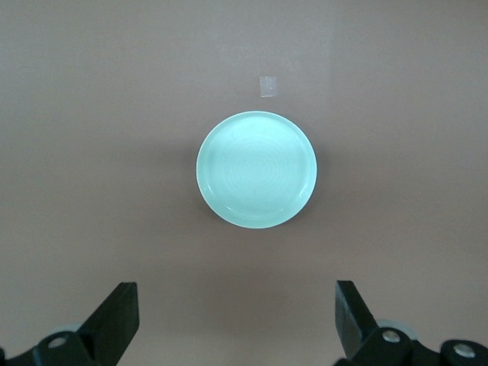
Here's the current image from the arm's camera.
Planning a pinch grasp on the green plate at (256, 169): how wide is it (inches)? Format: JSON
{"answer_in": 7.2}
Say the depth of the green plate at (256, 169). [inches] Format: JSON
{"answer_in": 20.7}
